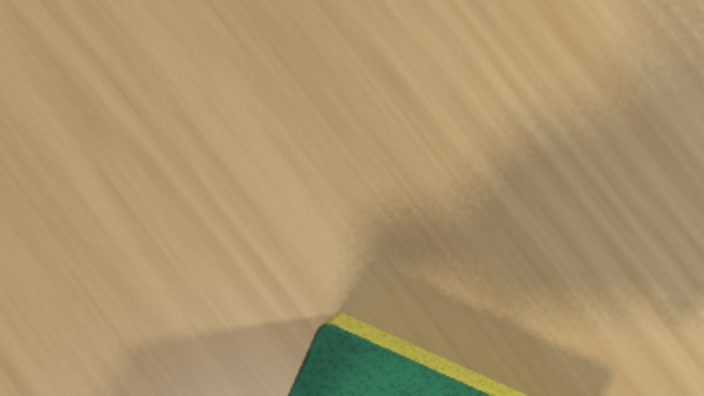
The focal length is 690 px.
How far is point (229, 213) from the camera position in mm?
260

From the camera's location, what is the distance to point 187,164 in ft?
0.862

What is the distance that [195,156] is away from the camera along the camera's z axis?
263 millimetres

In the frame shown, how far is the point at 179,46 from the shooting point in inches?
10.48

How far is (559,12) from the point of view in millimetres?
252

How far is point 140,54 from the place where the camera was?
26.8cm

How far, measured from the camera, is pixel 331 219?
0.255 metres

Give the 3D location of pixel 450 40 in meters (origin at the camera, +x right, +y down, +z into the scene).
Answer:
(0.036, -0.058, 0.256)

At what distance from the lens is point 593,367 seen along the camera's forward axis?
0.792 ft

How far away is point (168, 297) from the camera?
260mm
